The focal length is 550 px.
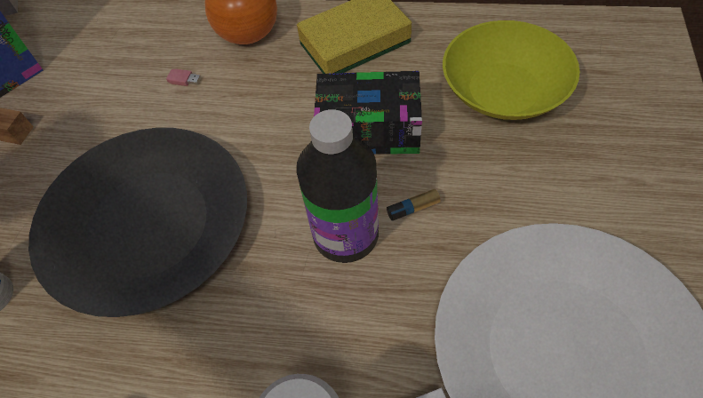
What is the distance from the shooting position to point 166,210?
0.540 meters

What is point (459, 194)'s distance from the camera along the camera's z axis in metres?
0.535

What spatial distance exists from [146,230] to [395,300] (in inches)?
9.79

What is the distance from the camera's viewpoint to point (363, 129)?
1.746ft

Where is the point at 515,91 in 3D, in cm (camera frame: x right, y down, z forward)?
(17.5, -11.6, 59.6)

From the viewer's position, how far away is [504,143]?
0.564 metres

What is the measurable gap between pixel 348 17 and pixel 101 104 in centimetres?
30.0

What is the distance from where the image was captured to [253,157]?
574 mm

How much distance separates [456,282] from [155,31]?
0.491 metres

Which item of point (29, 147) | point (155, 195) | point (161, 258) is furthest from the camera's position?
point (29, 147)

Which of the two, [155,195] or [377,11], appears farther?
[377,11]

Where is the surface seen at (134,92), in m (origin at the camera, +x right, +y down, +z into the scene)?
(-0.251, -0.123, 0.634)

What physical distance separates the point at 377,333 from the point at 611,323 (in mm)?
192

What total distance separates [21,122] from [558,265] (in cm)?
57.0

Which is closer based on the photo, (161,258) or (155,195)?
(161,258)

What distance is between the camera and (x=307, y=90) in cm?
62.0

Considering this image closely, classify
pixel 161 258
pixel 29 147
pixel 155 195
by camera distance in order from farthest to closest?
pixel 29 147 > pixel 155 195 > pixel 161 258

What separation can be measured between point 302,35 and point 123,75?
0.218 metres

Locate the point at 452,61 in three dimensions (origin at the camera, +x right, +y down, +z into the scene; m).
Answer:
(0.109, -0.148, 0.596)

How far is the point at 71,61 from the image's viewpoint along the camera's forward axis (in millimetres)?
669

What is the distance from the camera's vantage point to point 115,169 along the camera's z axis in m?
0.564

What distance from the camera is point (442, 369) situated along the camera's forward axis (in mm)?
424
